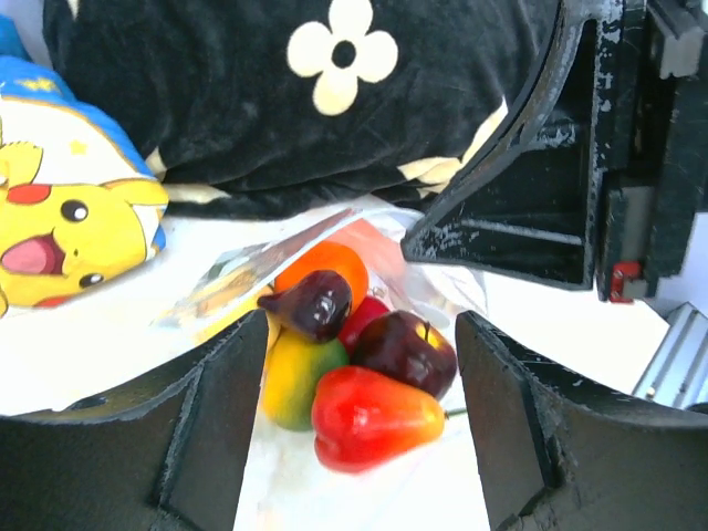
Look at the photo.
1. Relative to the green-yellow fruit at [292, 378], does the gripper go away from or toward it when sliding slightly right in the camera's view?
away from
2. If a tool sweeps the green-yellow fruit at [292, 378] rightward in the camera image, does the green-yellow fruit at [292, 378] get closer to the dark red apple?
yes
